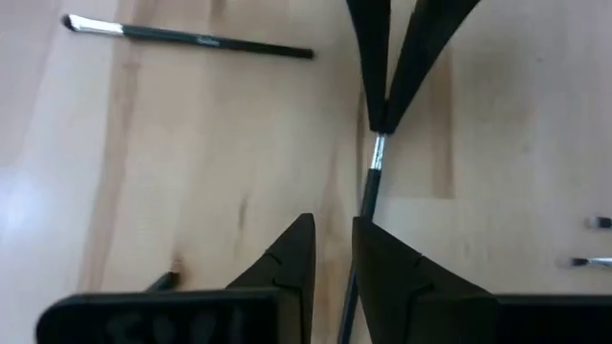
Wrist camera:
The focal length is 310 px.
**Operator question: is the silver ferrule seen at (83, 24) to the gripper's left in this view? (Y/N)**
Y

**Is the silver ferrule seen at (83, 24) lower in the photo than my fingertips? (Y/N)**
N.

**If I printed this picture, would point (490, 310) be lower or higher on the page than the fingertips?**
In the picture, point (490, 310) appears lower than the fingertips.

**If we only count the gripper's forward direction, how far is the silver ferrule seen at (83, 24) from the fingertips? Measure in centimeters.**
About 9.4 cm, forward only.

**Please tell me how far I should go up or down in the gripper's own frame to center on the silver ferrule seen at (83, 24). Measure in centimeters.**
It's 7.6 cm up in the gripper's frame.

